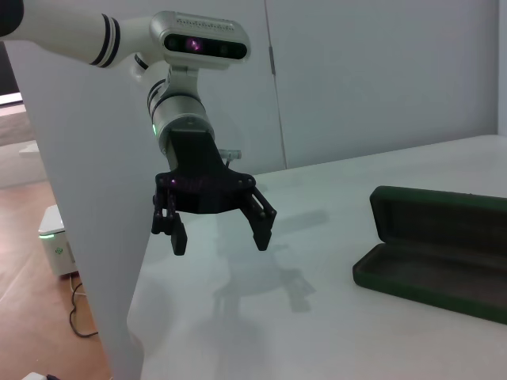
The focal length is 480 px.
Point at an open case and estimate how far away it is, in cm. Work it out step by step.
Pixel: (436, 256)
Opposite edges: (428, 304), (440, 192)
Apparent size = √((440 − 428)² + (304 − 192)²) = 113 px
Actual size ≈ 10.4 cm
Depth = focal length × actual size / apparent size = 480 × 10.4 / 113 = 44.2 cm
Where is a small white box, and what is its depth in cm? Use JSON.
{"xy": [58, 249], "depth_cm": 218.3}
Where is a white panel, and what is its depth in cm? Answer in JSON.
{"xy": [88, 238], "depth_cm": 77.1}
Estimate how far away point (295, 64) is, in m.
0.731
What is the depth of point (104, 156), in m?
0.730
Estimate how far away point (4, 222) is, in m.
3.006
